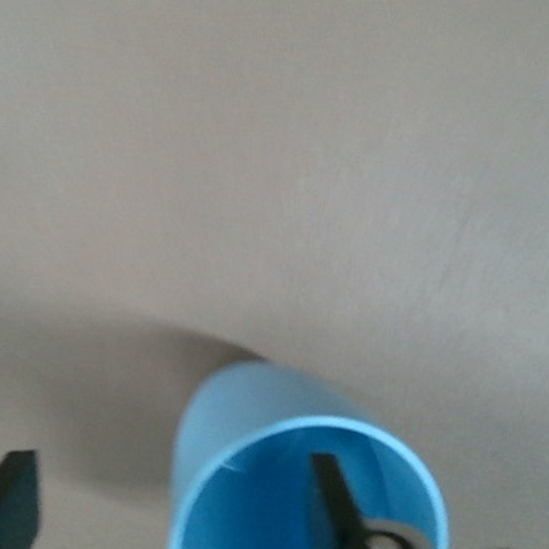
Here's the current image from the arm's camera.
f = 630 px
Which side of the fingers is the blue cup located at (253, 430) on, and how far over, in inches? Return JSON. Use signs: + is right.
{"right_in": 0.8}
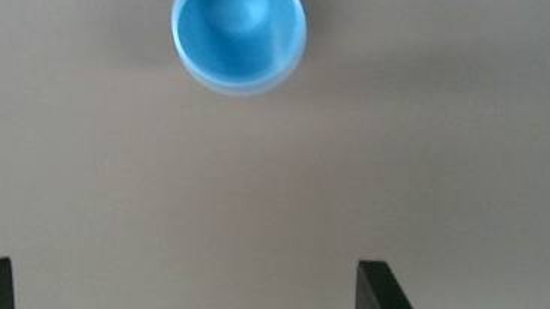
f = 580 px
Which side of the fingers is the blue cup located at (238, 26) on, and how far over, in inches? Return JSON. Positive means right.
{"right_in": 0.9}
